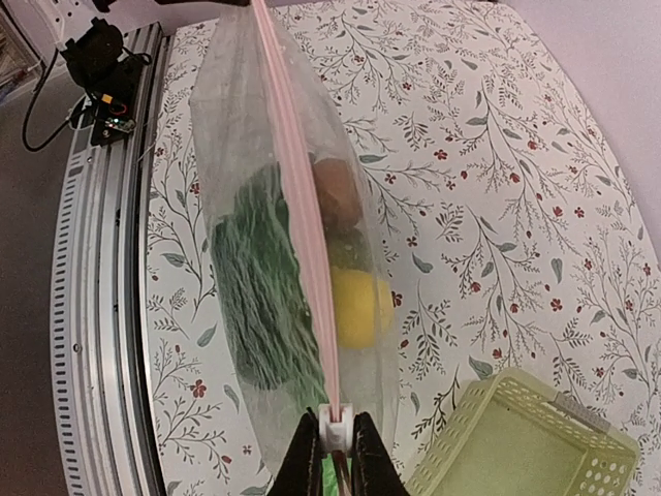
the depth at the spot at x=127, y=306? approximately 361 millimeters
Which sits further from the lens, the spot at x=182, y=198 or the spot at x=166, y=402? the spot at x=182, y=198
How far is it from the spot at x=581, y=301 over to the spot at x=610, y=141? approximately 303 millimeters
Which has the lower depth value, the spot at x=477, y=203 or the spot at x=243, y=414? the spot at x=243, y=414
Find the distance between the spot at x=581, y=301 and the camera. approximately 355 millimeters
